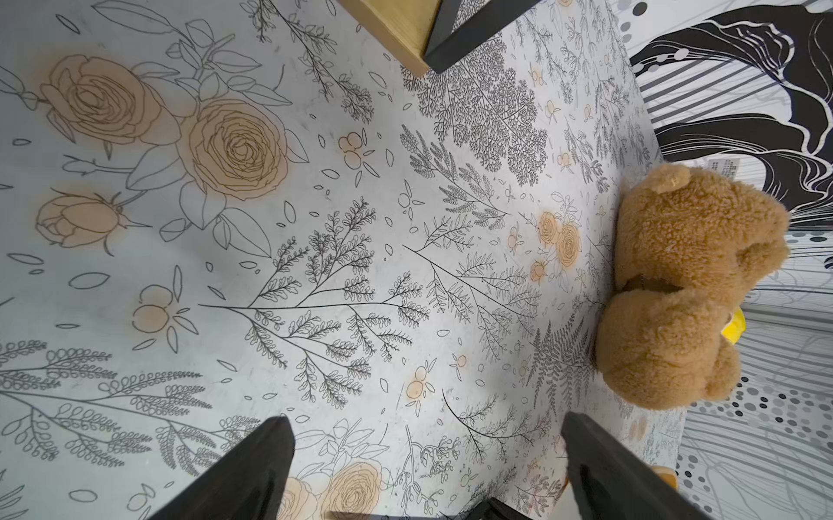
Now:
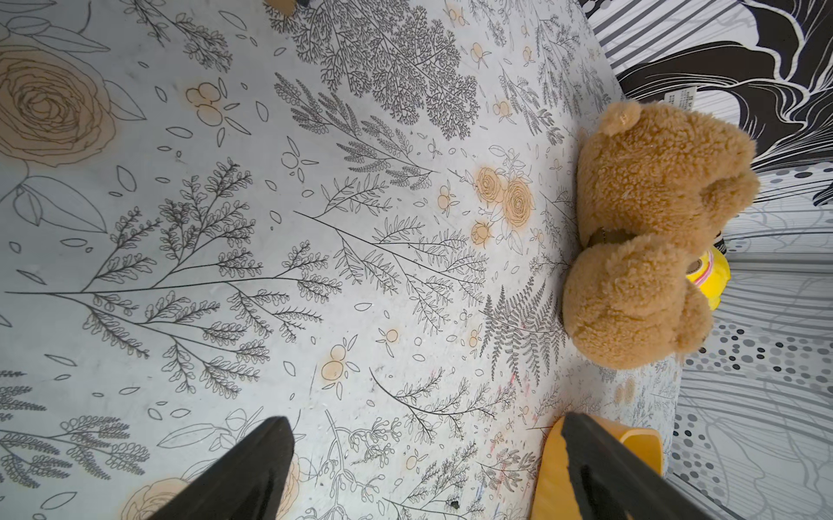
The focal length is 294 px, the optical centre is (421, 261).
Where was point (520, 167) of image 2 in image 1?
[573, 212]
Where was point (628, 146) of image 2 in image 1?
[674, 205]
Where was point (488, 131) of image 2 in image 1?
[552, 179]
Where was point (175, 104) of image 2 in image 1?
[330, 149]
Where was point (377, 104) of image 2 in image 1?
[472, 153]
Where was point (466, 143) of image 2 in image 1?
[534, 189]
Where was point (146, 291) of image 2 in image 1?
[292, 310]
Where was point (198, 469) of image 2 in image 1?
[307, 471]
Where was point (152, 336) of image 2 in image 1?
[291, 349]
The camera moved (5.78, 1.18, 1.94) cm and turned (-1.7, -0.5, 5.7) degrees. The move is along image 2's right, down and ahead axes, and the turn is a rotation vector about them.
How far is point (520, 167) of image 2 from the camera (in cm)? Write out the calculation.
In image 1: (573, 212)
Lens distortion: small
With the camera's turn undone = (573, 212) rotated by (1.7, 0.5, -5.7) degrees = (571, 188)
Parallax in x = 571 − 520 = 51 px
Pixels from centre = 571 − 421 = 150 px
Depth = (focal length × move right − pixels from centre × move ahead) ÷ parallax = (294 × 5.78 − 150 × 1.94) ÷ 51 = (1699.32 − 291) ÷ 51 = 1408.32 ÷ 51 = 27.6 cm
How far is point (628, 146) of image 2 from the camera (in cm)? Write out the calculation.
In image 1: (674, 205)
Lens distortion: small
With the camera's turn undone = (674, 205) rotated by (1.7, 0.5, -5.7) degrees = (673, 170)
Parallax in x = 673 − 628 = 45 px
Pixels from centre = 673 − 421 = 252 px
Depth = (focal length × move right − pixels from centre × move ahead) ÷ parallax = (294 × 5.78 − 252 × 1.94) ÷ 45 = (1699.32 − 488.88) ÷ 45 = 1210.44 ÷ 45 = 26.9 cm
